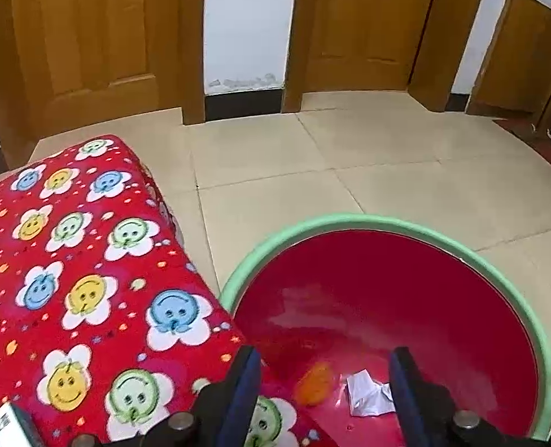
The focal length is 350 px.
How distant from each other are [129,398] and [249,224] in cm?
91.1

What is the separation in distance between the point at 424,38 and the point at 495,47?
42.7 centimetres

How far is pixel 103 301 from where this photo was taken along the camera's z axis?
181mm

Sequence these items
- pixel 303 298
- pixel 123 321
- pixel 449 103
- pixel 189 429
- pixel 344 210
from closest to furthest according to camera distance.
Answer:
1. pixel 189 429
2. pixel 123 321
3. pixel 303 298
4. pixel 344 210
5. pixel 449 103

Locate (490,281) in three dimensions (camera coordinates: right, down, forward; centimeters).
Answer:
(17.7, 4.5, 24.4)

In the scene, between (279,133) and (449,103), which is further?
(449,103)

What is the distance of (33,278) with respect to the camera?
0.193 metres

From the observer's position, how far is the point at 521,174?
1.410m

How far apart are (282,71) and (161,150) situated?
2.029 feet

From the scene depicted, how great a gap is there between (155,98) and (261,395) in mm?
1644

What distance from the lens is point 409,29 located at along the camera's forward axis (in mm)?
1654

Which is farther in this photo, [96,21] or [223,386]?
[96,21]

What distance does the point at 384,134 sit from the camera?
1.516 meters

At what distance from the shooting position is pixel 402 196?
118.8 cm

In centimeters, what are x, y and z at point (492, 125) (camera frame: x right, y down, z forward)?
(130.3, -65.1, 178.7)

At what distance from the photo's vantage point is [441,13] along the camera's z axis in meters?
1.515

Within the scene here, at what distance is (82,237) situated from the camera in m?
0.220

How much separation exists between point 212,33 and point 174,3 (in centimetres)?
26.7

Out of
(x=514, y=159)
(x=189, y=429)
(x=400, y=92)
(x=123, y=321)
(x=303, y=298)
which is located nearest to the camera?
(x=189, y=429)

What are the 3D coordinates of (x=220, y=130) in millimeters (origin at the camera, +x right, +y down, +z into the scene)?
(-243, -402, 1452)

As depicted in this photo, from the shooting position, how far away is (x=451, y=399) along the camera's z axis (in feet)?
0.245

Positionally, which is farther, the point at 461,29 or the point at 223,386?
the point at 461,29

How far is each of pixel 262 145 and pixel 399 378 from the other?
1.338 m
